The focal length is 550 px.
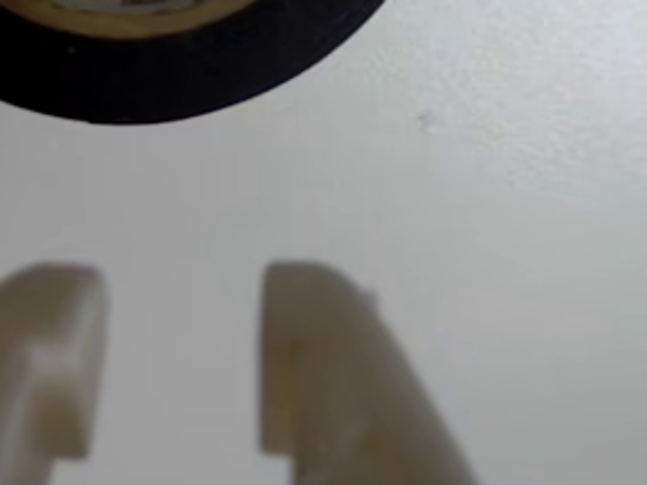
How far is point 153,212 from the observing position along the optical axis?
0.152m

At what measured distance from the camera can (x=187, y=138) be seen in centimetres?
14.5

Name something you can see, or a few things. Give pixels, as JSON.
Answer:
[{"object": "roll", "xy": [140, 43]}]

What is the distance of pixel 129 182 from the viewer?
14.6cm

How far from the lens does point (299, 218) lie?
0.548 ft

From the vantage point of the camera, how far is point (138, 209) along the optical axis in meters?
0.150

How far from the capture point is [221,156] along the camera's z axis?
15.0 cm

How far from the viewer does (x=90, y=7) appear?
111mm

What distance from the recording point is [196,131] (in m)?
0.146
